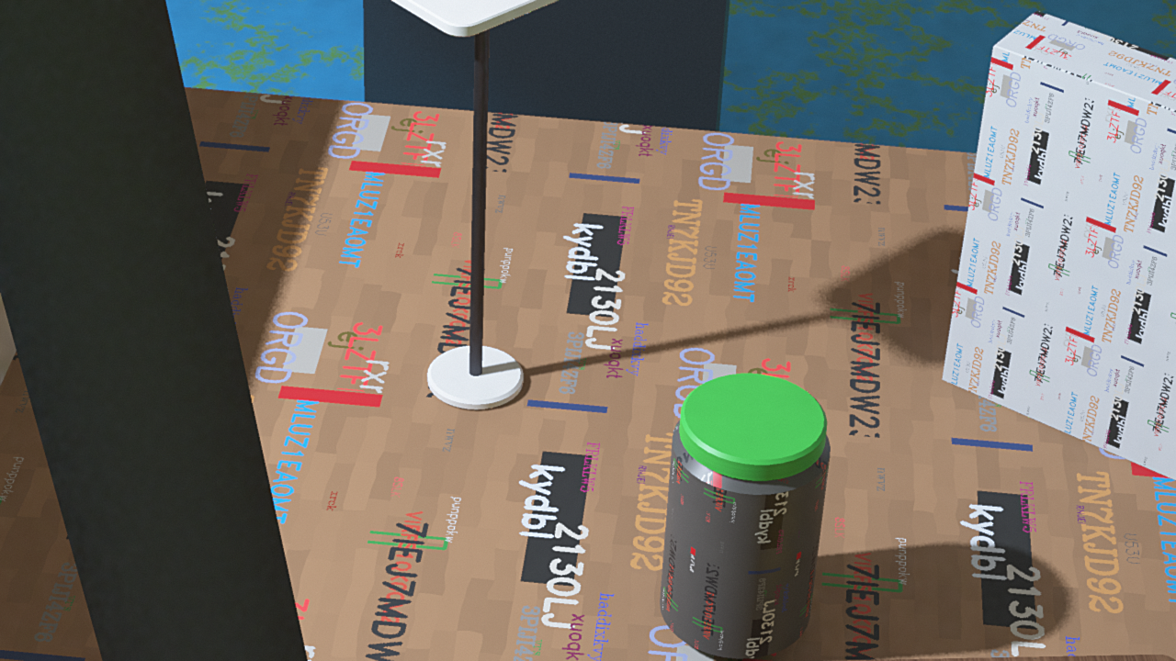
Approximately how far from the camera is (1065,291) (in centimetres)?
161.9

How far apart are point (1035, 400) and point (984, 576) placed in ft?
0.536

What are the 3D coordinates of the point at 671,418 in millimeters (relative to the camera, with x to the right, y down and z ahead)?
(54, 57, 1669)

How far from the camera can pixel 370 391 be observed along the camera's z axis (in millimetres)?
1679

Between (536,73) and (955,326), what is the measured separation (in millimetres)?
1066

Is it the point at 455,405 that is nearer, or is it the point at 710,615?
the point at 710,615

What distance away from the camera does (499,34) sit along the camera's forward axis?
2652mm

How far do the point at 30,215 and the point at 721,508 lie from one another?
632mm

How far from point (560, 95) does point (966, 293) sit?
1081mm

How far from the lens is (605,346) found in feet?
5.671

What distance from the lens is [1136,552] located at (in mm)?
1581

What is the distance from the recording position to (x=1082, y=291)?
1.611m

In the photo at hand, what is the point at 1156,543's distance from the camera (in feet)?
5.211

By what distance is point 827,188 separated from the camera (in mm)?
1896

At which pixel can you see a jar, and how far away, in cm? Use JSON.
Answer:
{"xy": [744, 515], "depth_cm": 141.7}

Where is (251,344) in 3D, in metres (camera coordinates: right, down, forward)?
(-0.223, 0.009, 1.714)

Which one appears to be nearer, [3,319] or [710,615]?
[710,615]

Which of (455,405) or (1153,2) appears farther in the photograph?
(1153,2)
